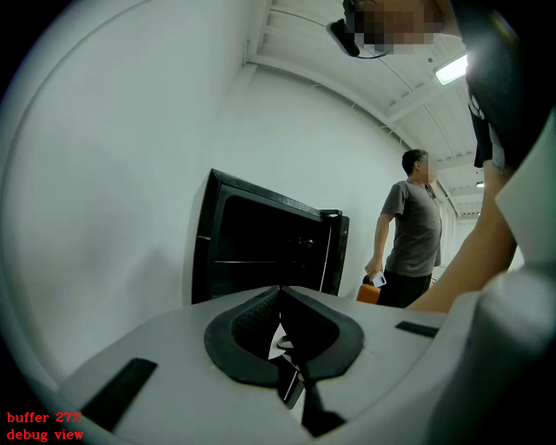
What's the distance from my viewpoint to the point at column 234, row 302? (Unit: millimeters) 77 mm
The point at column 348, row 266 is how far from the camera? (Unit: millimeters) 1232 mm
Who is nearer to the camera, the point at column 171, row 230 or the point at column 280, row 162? The point at column 171, row 230
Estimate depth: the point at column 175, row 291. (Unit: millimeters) 634 mm
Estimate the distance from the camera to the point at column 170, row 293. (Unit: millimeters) 618 mm
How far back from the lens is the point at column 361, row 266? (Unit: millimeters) 1275 mm
